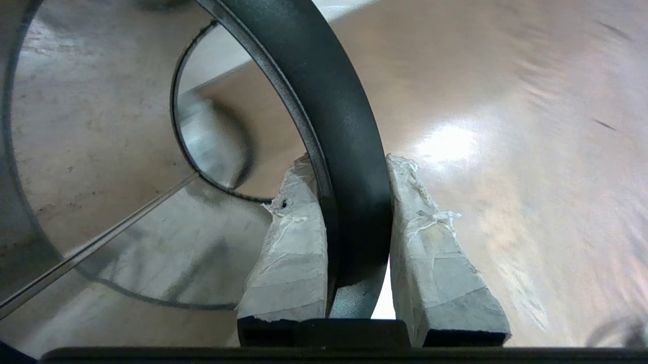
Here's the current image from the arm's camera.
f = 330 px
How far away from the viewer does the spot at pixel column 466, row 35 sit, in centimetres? 82.8 cm
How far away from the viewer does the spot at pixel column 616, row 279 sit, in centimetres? 98.3 cm
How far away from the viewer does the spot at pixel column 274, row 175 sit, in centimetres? 80.7 cm
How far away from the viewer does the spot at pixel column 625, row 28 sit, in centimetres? 88.2 cm
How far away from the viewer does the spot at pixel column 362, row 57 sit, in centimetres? 80.4 cm
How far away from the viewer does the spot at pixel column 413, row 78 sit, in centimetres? 82.3 cm
